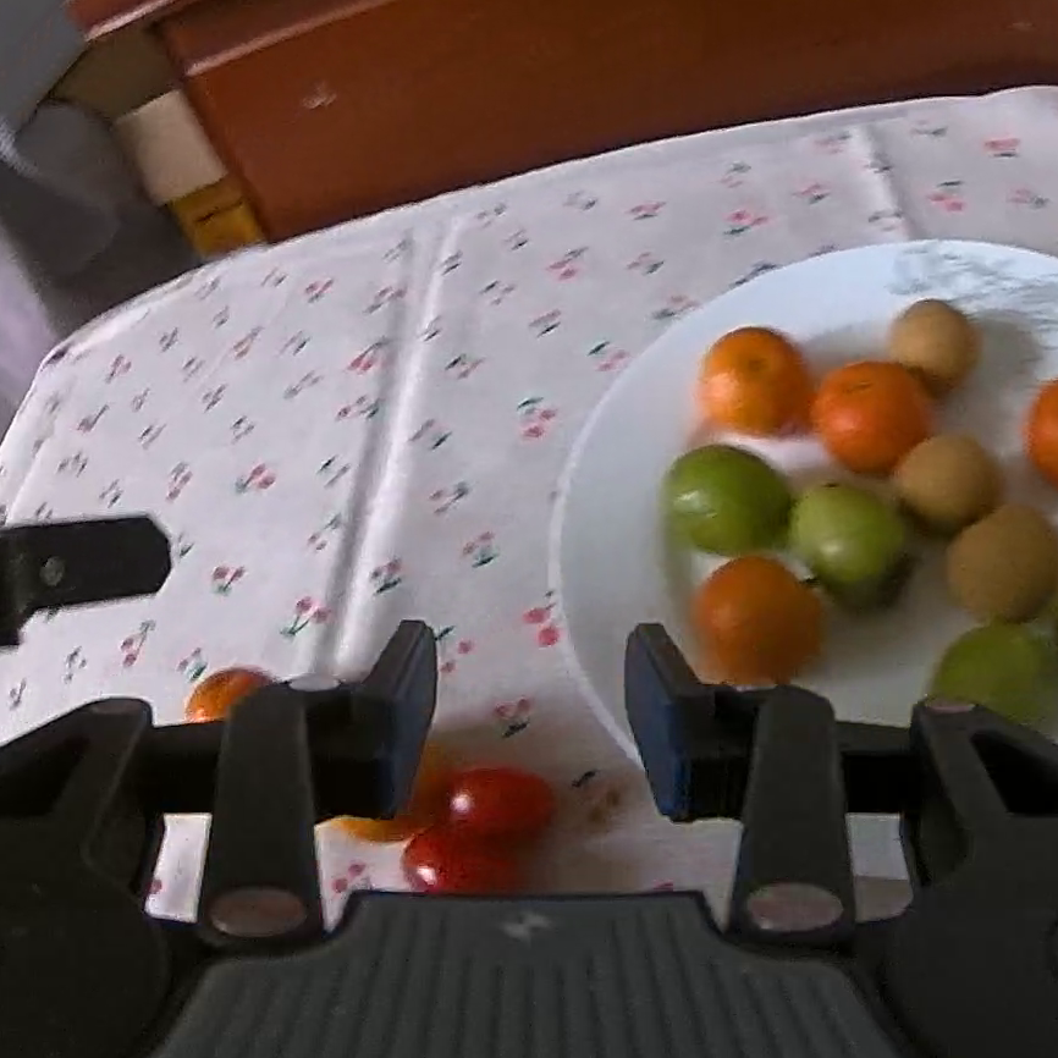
Prompt: How wide must the gripper open to fit around the green fruit at (729, 499)?
Response: About 3.2 centimetres

Prompt: Please determine how far apart the green fruit at (729, 499) and the plate at (1048, 318) are.
Response: About 12.4 centimetres

